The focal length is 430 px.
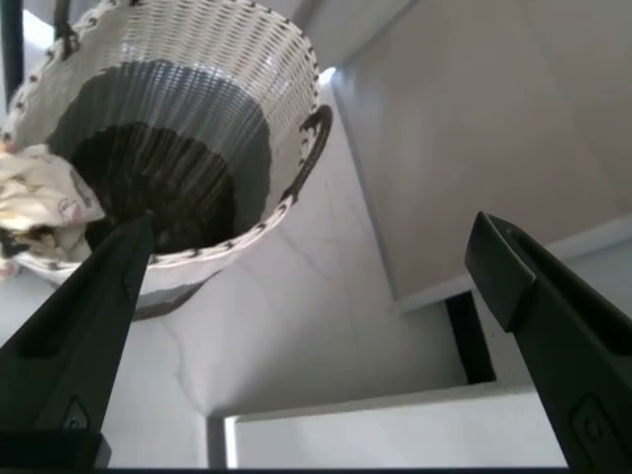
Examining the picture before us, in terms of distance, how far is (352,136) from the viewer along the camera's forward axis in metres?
1.340

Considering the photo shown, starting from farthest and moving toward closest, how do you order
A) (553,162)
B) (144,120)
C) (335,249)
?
(335,249)
(553,162)
(144,120)

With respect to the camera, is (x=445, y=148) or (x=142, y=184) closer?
(x=142, y=184)

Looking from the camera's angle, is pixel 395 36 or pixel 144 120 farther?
pixel 395 36

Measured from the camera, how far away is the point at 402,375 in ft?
3.619

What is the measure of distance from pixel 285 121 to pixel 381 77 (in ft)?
2.315

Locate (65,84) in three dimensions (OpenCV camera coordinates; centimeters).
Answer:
(-29.2, -17.7, 46.8)

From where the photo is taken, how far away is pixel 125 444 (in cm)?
69.3

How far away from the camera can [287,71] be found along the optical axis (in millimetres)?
697

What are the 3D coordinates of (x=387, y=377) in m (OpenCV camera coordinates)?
(0.175, 0.348, 1.076)

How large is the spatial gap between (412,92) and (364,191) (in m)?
0.301

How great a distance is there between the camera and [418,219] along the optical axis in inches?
45.17

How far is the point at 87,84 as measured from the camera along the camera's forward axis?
55.0 cm

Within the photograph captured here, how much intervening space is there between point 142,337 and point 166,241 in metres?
0.203

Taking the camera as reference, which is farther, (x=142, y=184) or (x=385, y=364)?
(x=385, y=364)

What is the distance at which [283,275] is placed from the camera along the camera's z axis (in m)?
1.003

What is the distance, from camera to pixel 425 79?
115.9 centimetres

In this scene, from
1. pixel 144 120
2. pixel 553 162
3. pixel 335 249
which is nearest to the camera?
pixel 144 120

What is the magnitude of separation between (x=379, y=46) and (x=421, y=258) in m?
0.652

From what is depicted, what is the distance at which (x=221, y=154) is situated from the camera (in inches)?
33.13

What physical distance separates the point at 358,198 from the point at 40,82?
3.091 feet

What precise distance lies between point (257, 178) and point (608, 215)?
666 millimetres

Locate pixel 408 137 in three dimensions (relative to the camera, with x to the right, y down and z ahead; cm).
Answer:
(25.0, -27.2, 118.8)
